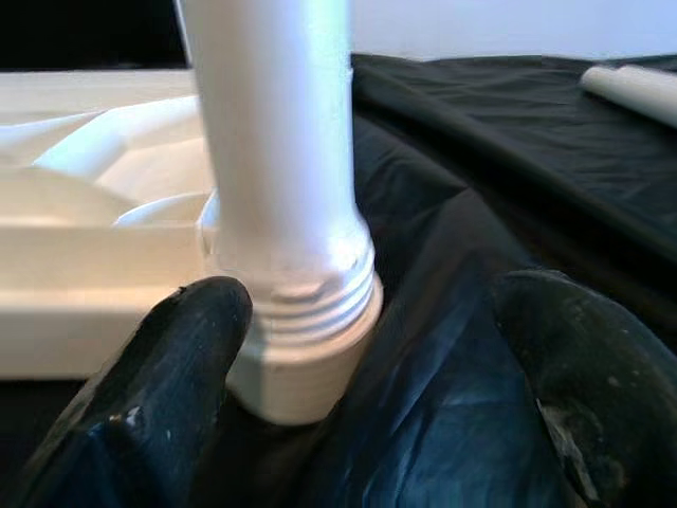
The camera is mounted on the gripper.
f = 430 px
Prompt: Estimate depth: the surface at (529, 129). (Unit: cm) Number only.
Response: 33.5

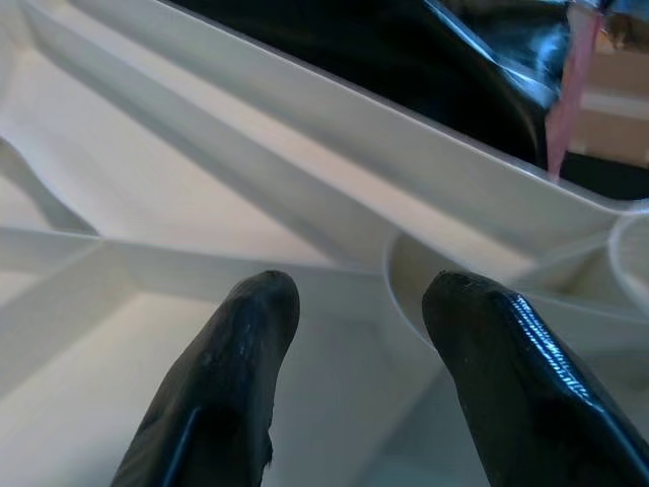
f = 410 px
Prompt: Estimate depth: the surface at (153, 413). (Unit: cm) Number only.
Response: 6.1

